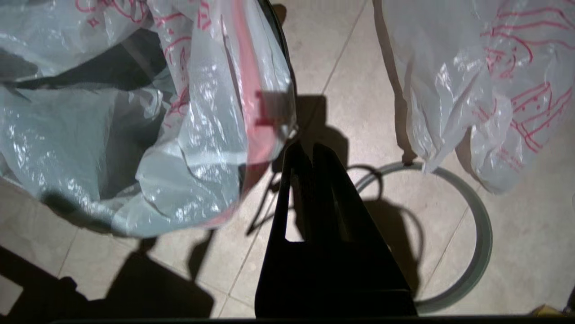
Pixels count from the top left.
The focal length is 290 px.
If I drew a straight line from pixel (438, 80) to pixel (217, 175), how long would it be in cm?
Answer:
About 28.5 cm
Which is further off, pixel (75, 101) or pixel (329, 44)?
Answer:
Pixel (329, 44)
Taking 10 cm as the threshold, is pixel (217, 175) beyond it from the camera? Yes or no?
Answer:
Yes
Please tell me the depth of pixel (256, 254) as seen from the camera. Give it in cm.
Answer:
About 51.3 cm
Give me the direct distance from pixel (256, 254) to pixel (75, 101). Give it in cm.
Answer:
About 36.1 cm
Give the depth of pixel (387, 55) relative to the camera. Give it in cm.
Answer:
About 47.5 cm
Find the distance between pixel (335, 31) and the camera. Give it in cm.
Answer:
About 47.9 cm
